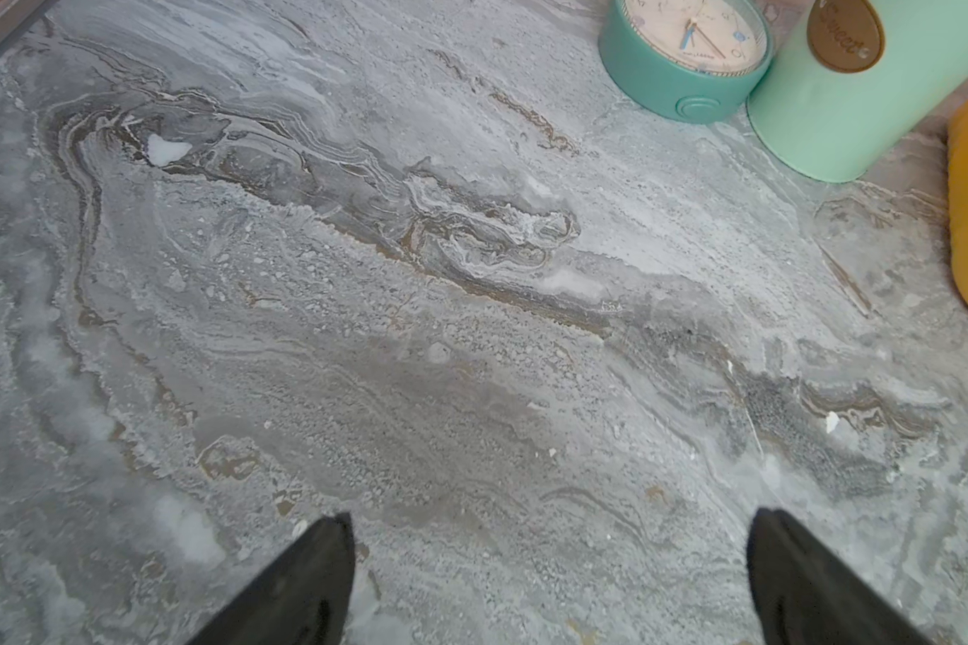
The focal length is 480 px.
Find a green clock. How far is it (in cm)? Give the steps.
Pixel: (684, 45)
Edge pixels: (608, 13), (762, 74)
Apparent size = sqrt((762 - 608)^2 + (74 - 13)^2) = 166 px
True size: about 11.1 cm
Depth = focal length * true size / apparent size = 480 * 11.1 / 166 = 32.1 cm
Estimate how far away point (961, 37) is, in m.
0.248
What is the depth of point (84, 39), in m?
0.271
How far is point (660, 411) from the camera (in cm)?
24.1
